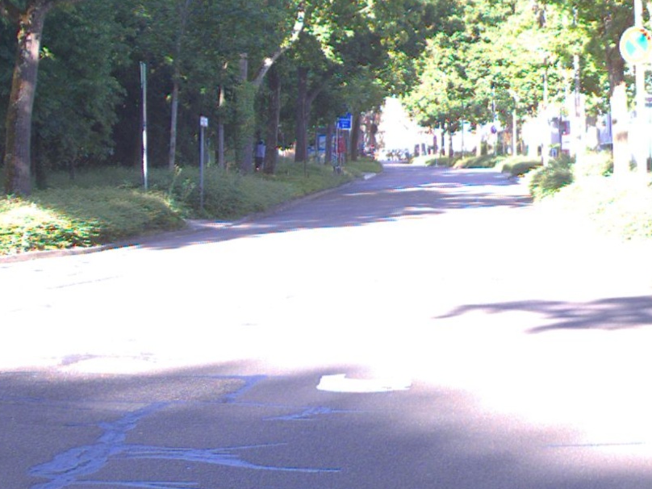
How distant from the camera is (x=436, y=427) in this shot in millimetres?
14471

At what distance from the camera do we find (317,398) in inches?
636

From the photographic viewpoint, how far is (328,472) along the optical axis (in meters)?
12.6

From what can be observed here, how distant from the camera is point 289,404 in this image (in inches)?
619

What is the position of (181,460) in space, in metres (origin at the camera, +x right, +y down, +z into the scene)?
(-0.67, 1.00, 12.93)

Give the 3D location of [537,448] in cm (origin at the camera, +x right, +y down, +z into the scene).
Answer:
(103, 98, 1344)

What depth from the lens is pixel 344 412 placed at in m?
15.3

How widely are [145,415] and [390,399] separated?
169cm

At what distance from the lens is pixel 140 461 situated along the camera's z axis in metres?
13.0

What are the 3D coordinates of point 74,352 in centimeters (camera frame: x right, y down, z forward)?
(-174, 74, 1929)

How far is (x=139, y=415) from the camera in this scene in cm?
1510

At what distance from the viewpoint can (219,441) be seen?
542 inches

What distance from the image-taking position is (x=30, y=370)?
58.1 ft
